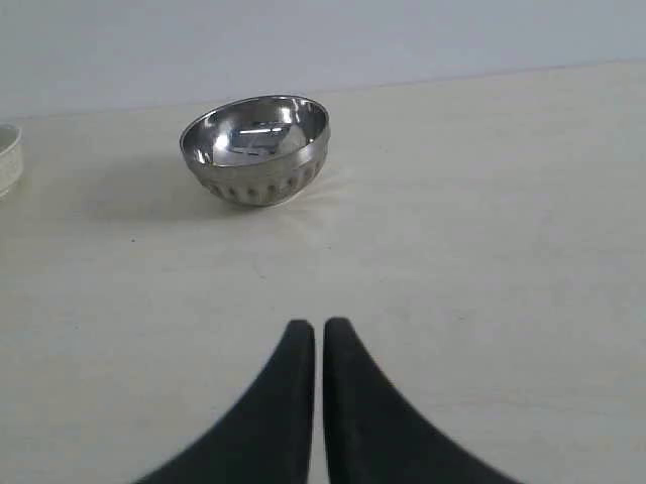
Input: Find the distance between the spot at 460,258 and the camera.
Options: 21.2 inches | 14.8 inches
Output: 14.8 inches
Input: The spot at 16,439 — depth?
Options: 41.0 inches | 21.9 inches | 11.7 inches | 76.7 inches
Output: 11.7 inches
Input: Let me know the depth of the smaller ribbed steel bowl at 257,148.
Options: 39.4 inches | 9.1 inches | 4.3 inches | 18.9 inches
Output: 18.9 inches
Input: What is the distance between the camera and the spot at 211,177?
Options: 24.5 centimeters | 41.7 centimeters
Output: 41.7 centimeters
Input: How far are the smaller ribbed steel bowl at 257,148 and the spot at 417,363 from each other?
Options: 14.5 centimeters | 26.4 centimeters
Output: 26.4 centimeters
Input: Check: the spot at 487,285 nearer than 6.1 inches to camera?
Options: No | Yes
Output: No
